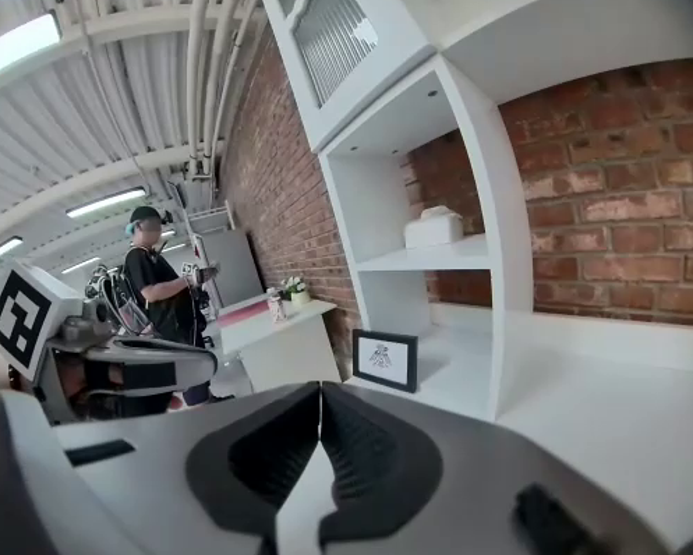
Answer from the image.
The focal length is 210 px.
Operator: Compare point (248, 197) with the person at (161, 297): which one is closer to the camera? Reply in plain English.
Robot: The person at (161, 297) is in front.
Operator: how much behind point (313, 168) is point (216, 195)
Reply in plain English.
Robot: 218.3 cm, approximately.
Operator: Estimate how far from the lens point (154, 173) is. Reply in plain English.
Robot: Around 215.0 cm.
